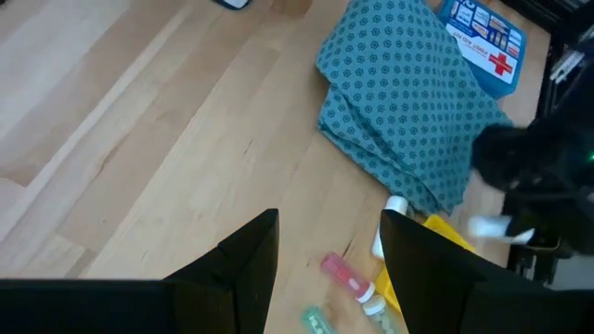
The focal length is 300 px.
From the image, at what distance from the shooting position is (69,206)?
0.298 metres

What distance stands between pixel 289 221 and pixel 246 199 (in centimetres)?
5.9

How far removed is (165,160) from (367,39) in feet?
0.962

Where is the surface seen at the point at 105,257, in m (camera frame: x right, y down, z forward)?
(-0.194, 0.087, 0.297)

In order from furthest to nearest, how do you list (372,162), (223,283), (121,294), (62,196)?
(372,162) → (62,196) → (223,283) → (121,294)

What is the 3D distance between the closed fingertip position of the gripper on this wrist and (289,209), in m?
0.266

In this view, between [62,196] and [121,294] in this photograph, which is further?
[62,196]

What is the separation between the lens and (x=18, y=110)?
30.7cm

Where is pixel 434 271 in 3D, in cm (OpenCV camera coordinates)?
(3.2, 2.4, 7.0)

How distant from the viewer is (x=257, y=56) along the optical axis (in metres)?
0.420

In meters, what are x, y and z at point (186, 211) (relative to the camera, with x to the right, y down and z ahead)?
(-0.126, 0.045, 0.334)

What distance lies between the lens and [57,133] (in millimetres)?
313

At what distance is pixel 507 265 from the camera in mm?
444

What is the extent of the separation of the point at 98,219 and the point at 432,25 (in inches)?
19.16

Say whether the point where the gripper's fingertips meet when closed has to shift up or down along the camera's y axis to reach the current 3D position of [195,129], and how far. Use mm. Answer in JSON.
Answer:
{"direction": "up", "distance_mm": 68}

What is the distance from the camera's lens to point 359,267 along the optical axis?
1.254 feet

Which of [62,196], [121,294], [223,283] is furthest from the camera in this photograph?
[62,196]

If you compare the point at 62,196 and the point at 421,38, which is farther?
the point at 421,38

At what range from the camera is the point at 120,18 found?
370 mm

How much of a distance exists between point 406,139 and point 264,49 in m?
0.235

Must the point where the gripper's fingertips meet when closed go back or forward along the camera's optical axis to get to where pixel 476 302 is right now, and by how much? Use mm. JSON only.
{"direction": "back", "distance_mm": 53}

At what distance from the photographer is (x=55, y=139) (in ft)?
1.018

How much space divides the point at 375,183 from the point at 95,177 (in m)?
0.340

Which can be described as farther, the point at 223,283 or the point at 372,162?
the point at 372,162

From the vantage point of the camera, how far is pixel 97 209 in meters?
0.306

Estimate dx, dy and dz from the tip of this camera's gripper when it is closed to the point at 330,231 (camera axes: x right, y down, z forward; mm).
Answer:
(30, 59, 273)

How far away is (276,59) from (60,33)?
257 mm
